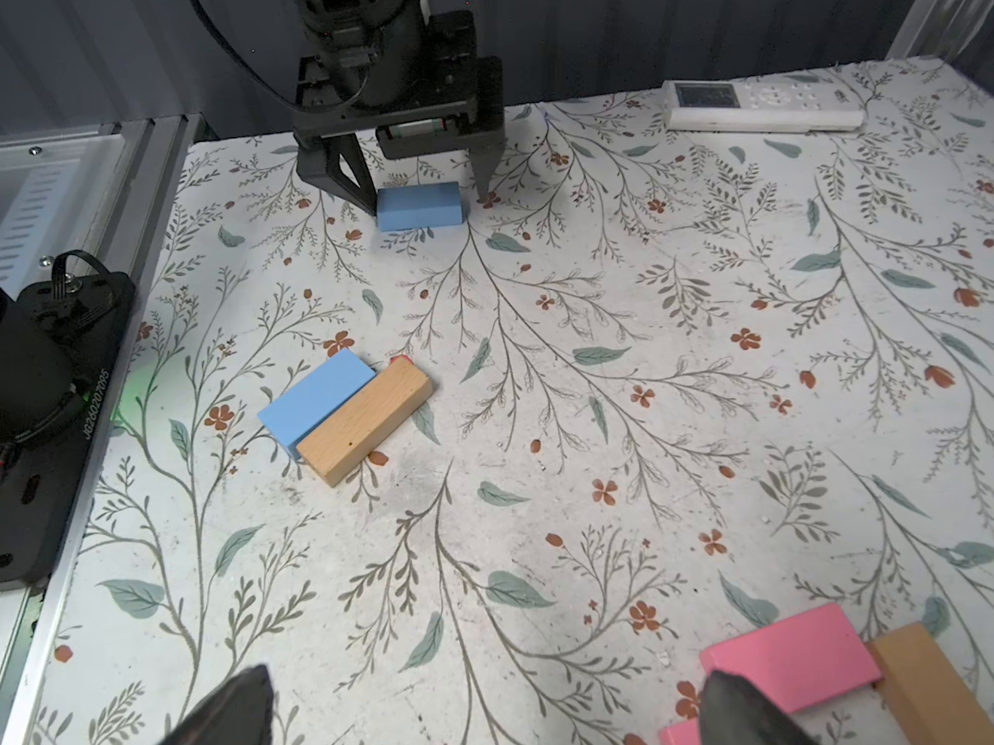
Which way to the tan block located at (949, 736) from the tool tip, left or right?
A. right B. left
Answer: A
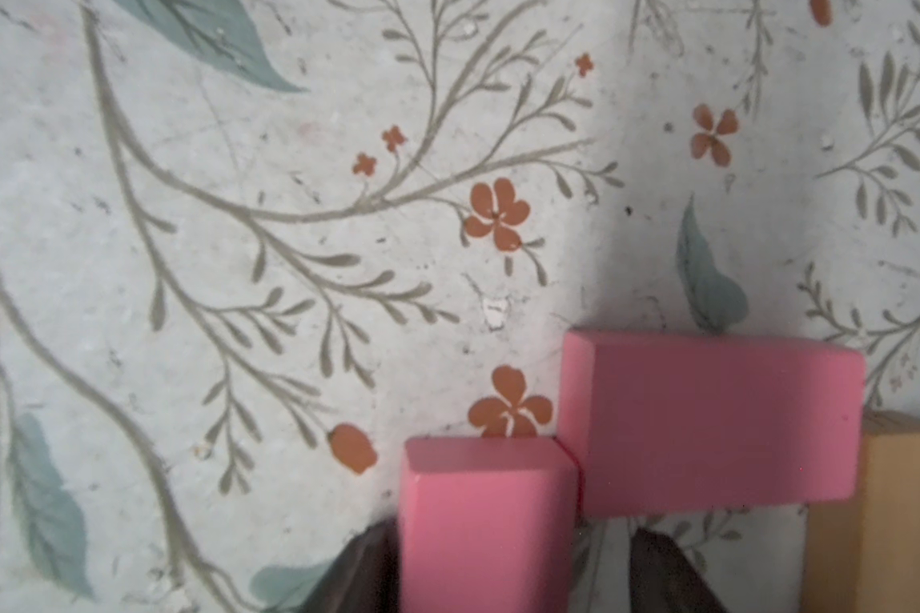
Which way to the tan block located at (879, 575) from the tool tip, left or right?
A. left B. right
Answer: B
